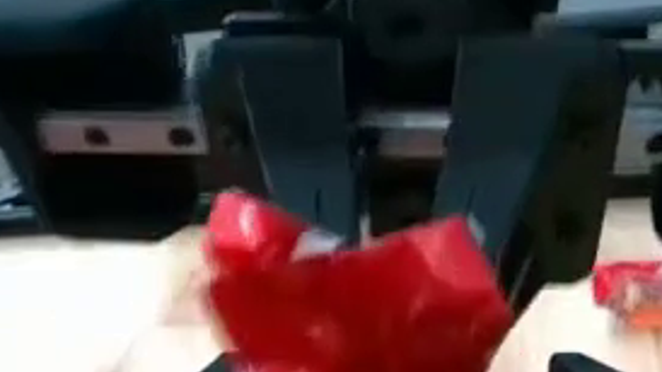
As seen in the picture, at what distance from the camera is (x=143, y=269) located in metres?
0.586

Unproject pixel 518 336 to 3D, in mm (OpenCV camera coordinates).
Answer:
(105, 85, 433)

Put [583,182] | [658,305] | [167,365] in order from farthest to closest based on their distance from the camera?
[167,365]
[658,305]
[583,182]

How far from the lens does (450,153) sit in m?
0.135

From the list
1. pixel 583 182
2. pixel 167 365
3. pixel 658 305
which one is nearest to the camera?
pixel 583 182

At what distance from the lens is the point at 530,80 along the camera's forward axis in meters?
0.136

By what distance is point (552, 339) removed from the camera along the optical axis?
0.425 metres

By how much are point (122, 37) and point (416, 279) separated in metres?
0.095

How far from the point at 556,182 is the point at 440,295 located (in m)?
0.064

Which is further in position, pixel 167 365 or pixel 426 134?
pixel 167 365

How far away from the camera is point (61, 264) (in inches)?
24.28

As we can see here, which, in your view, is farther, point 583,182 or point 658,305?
point 658,305

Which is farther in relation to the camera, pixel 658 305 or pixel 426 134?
pixel 658 305

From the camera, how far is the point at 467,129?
5.38 inches

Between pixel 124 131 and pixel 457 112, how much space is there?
0.248 ft

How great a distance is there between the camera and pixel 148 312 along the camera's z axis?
0.524 metres

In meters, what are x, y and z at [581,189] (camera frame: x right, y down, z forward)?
(0.048, 0.001, 0.149)

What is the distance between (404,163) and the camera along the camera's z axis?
17.3cm

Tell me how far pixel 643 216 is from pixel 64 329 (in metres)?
0.405

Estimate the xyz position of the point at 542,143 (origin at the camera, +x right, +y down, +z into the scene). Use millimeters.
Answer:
(36, -7, 134)

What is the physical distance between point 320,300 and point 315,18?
0.294ft

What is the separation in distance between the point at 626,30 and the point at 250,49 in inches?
31.00

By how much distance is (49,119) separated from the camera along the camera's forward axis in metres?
0.173
